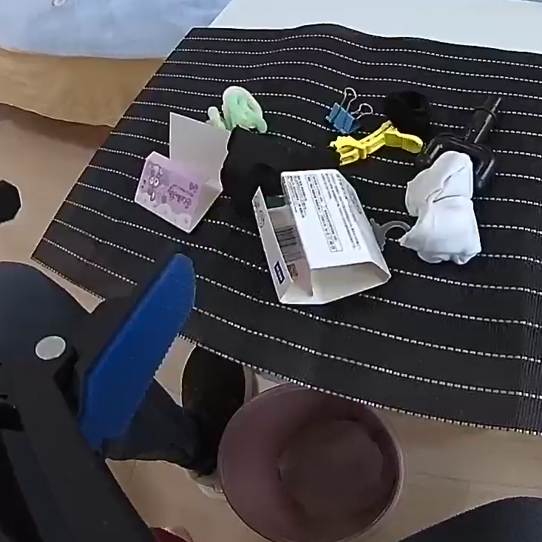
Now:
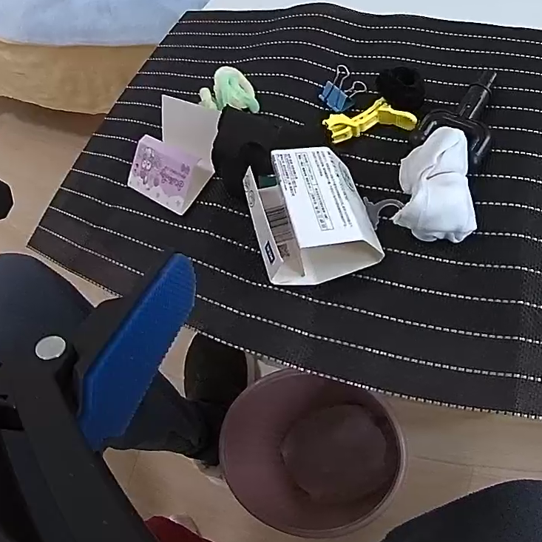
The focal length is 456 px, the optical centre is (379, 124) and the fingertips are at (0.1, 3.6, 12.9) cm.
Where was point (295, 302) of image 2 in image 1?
[303, 321]
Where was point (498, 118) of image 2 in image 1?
[502, 142]
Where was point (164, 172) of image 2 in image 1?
[172, 190]
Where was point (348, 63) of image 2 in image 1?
[355, 86]
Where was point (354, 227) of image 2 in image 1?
[362, 249]
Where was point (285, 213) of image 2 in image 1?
[294, 233]
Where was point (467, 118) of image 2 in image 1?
[472, 142]
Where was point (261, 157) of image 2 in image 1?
[270, 178]
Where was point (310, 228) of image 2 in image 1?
[320, 249]
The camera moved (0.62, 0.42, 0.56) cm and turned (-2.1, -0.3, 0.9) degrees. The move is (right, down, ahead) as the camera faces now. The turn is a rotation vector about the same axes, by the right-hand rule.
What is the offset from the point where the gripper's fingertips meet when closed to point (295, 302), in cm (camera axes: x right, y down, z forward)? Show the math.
Match in image 1: (303, 321)
Lens distortion: significant, but it mostly cancels in the depth
With the camera's turn undone = (303, 321) rotated by (2.1, 0.3, -0.9) degrees = (309, 302)
Shift in x = 309 − 295 = 14 px
Pixels from centre = 309 − 379 = -70 px
Depth = (focal length × move right − pixels from centre × move ahead) / shift = (456 × 0.62 − (-70) × 0.56) / 14 = (282.72 − (-39.2)) / 14 = 321.92 / 14 = 23.0 cm
Right of the camera ≈ -4.6 cm
Down from the camera ≈ 9.6 cm
Offset = (right, down, depth) − fingertips = (-4.6, 9.6, 23.0) − (0.1, 3.6, 12.9) = (-4.7, 6.0, 10.1) cm
If I closed now, would that point be between the fingertips? no
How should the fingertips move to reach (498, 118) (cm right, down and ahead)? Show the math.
Match in image 1: (502, 142)
Lens distortion: small
With the camera's turn undone = (502, 142) rotated by (2.1, 0.3, -0.9) degrees = (505, 123)
Shift in x = 505 − 498 = 7 px, too small to triangulate
Depth ≈ 31.1 cm
Right of the camera ≈ 8.3 cm
Down from the camera ≈ -0.4 cm
Offset = (right, down, depth) − fingertips = (8.3, -0.4, 31.1) − (0.1, 3.6, 12.9) = (8.2, -4.0, 18.2) cm
If I closed now, would that point be between the fingertips? no
